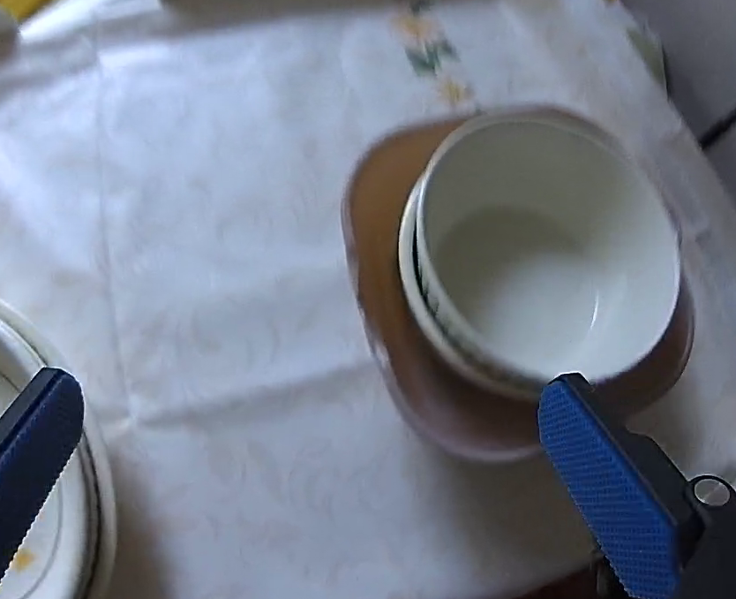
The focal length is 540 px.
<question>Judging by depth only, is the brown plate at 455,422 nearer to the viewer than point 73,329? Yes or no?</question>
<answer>yes</answer>
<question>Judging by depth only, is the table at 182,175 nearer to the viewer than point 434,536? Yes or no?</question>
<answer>no</answer>
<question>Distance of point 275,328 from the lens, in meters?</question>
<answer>about 0.26 m</answer>
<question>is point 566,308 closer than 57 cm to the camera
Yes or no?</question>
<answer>yes</answer>
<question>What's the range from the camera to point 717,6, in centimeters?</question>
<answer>about 59 cm</answer>
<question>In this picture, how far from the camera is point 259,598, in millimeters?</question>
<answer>about 217 mm</answer>
